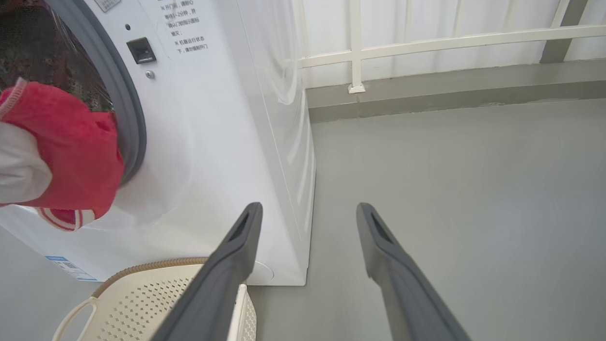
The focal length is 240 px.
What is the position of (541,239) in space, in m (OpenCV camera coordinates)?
(0.456, 0.133, 0.446)

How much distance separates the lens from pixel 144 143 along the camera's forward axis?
0.947ft

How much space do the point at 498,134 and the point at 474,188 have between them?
280 millimetres

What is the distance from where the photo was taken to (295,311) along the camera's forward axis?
0.43 m

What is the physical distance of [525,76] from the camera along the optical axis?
2.823ft

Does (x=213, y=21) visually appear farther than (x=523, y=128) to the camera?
No

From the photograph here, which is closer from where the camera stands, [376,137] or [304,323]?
[304,323]

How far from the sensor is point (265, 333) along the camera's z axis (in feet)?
1.33

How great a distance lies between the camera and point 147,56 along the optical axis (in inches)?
8.68

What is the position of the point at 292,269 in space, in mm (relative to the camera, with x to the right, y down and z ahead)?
(-18, 169, 403)

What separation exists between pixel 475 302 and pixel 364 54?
33.42 inches

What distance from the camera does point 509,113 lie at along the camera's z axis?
794mm

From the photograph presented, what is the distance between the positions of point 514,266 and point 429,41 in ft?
2.67

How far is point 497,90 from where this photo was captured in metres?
0.84

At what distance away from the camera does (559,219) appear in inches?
18.45

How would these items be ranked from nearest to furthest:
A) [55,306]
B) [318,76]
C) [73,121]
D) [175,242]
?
[73,121] → [175,242] → [55,306] → [318,76]

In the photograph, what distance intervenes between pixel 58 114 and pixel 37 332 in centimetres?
59.3

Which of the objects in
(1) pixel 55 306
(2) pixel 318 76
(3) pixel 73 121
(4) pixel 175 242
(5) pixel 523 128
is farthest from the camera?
(2) pixel 318 76

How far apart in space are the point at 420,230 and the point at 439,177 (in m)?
0.19

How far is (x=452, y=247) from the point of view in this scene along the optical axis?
0.47 meters

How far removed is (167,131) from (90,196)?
0.10 metres

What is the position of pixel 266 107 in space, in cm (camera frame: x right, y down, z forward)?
(-4.3, -7.2, 27.8)
